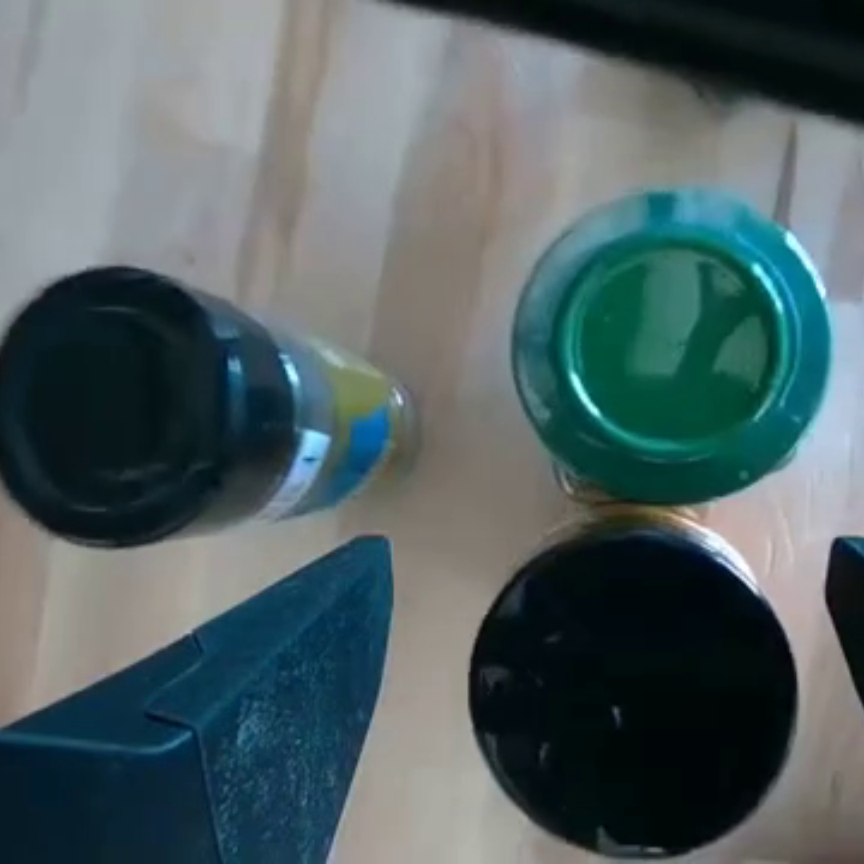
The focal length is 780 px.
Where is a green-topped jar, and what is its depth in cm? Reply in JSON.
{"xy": [668, 327], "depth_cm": 10.7}
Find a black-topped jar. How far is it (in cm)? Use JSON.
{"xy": [183, 421], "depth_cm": 11.7}
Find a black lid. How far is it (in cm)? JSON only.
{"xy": [109, 380], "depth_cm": 11.8}
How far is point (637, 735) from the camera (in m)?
0.102
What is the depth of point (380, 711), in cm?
22.2
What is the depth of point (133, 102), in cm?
23.5
